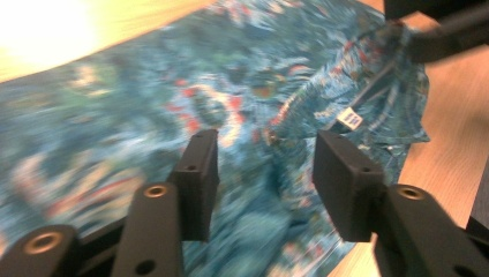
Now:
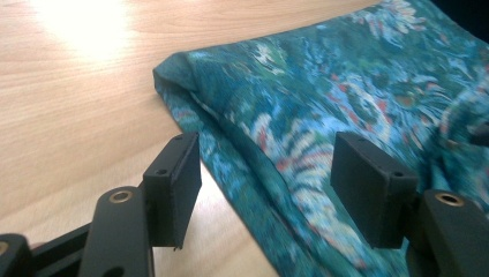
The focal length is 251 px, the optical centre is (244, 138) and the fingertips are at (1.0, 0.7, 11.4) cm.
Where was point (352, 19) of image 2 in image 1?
[207, 10]
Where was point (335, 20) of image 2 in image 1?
[186, 16]
